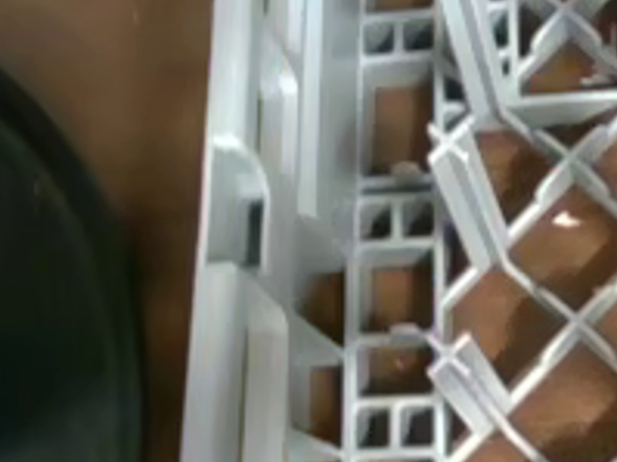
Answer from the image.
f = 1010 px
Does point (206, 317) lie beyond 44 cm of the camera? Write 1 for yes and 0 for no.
0
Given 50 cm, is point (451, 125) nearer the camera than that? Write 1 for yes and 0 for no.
1
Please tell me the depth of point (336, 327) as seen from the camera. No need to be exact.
33 cm
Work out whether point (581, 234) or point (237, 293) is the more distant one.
Point (581, 234)
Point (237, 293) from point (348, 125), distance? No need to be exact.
11 cm
